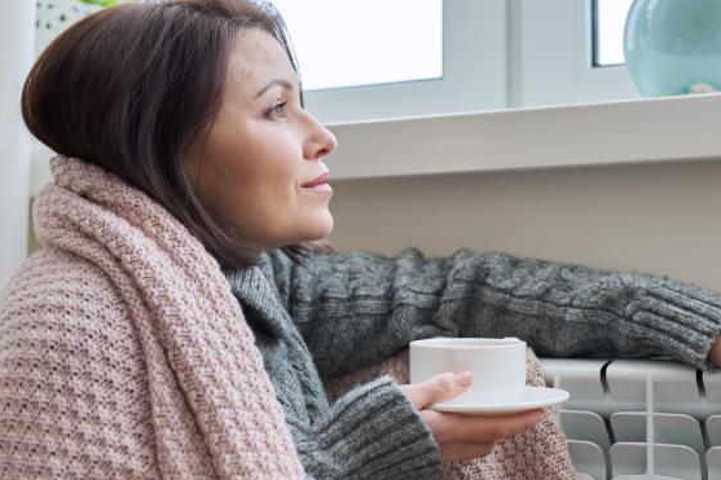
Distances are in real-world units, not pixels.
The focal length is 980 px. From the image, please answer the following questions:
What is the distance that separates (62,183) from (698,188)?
0.67 m

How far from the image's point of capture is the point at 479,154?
112cm

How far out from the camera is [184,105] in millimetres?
843

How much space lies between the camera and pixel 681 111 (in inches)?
39.8

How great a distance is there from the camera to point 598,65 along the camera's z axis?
1250mm

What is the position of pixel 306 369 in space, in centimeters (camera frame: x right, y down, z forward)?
(-5, 12, 95)

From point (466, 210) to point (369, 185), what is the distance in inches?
5.3

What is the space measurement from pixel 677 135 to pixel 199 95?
1.62 ft

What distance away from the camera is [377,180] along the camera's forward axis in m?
1.25

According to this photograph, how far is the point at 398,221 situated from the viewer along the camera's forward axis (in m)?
1.24

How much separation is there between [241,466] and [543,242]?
59 centimetres

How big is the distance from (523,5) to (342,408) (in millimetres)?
664

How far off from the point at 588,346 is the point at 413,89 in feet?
1.62

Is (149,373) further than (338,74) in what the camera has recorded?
No

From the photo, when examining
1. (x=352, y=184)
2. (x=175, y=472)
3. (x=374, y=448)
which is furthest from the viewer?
(x=352, y=184)

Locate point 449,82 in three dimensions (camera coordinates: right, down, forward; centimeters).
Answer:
(12, -21, 131)

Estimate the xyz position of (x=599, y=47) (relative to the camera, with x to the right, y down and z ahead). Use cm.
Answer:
(31, -25, 126)

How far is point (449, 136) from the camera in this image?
3.74 feet

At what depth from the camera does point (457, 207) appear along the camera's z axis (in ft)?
3.95

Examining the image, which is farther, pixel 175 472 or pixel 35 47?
pixel 35 47

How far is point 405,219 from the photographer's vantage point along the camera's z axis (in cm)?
123

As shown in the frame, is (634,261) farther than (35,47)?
No

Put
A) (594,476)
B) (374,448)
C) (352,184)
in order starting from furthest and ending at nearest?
(352,184) → (594,476) → (374,448)
